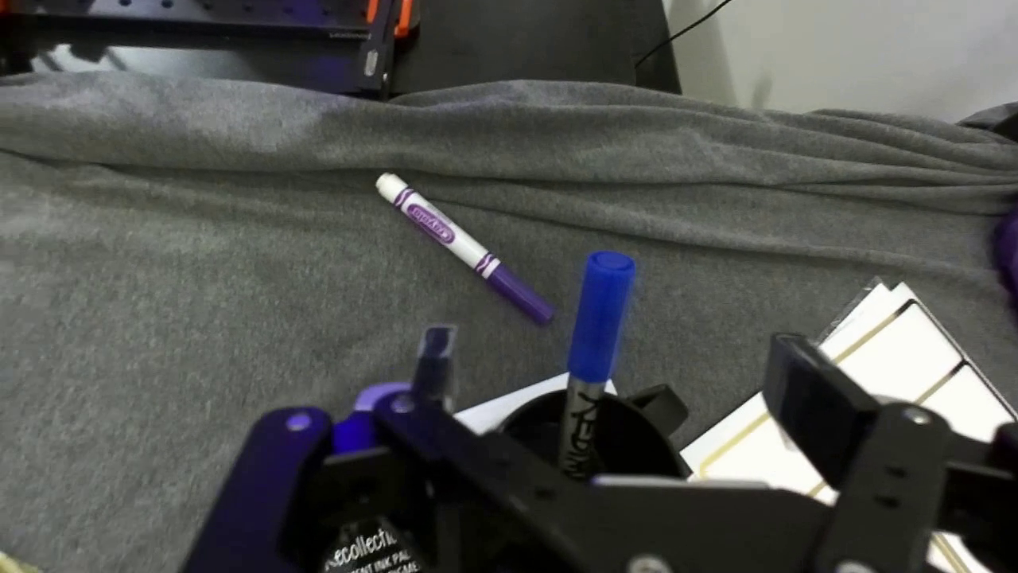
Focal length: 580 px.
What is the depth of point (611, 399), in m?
0.232
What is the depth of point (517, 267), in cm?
37.2
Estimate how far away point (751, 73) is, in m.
0.894
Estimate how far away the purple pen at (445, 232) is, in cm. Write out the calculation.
Actual size ≈ 13.7 cm
Edges: (379, 178), (550, 317)
Apparent size = √((550 − 379)² + (317 − 178)²) = 220 px
Depth = focal length × actual size / apparent size = 580 × 13.7 / 220 = 36.1 cm
